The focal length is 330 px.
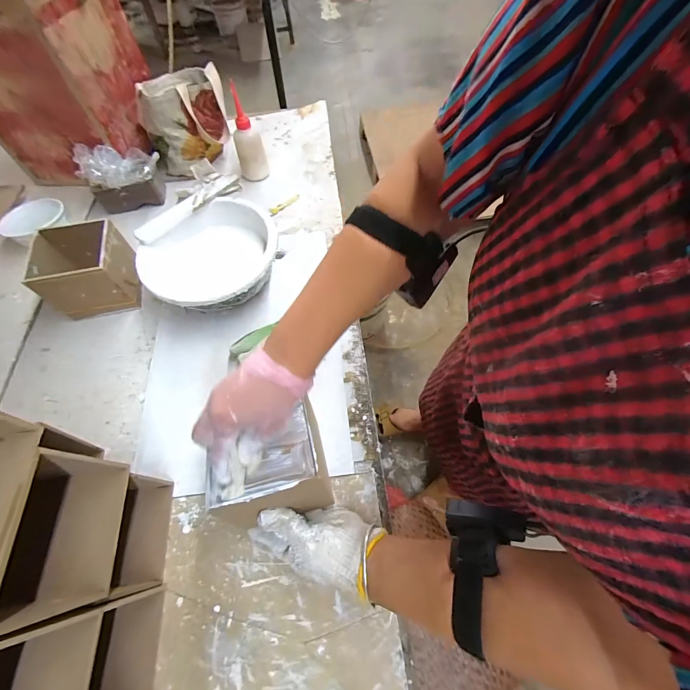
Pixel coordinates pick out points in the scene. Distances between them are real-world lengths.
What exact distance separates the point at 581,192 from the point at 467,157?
0.070 m

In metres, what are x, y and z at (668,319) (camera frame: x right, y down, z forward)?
(0.128, -0.010, 0.130)

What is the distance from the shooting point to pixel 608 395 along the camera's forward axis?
151mm

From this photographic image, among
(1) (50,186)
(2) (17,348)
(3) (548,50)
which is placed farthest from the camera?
(1) (50,186)

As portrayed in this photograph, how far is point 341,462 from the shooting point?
17.47 inches

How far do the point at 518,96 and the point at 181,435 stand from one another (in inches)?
19.94

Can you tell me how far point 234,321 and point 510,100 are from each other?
47.6 centimetres

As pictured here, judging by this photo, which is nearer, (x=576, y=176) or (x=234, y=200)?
(x=576, y=176)

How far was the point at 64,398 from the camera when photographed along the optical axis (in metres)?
0.507

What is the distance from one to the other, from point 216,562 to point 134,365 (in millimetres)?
323

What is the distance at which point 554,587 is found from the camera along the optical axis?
0.228 m

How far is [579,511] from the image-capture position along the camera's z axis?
0.546 ft

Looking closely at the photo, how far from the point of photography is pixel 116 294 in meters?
0.535

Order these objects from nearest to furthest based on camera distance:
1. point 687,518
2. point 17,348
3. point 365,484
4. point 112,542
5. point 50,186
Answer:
1. point 687,518
2. point 112,542
3. point 365,484
4. point 17,348
5. point 50,186

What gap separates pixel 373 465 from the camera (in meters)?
0.447

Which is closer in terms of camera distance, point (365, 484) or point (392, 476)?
point (365, 484)

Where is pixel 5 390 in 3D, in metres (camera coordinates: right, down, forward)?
(-0.529, 0.071, 0.511)

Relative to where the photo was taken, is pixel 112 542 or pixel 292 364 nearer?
pixel 292 364

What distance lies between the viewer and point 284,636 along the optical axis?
1.184 feet

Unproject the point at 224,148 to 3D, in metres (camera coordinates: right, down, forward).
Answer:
(-0.283, -0.462, 0.773)

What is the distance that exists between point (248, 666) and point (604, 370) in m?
0.447

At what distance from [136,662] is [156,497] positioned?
16.1cm

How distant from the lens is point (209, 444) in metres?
0.288
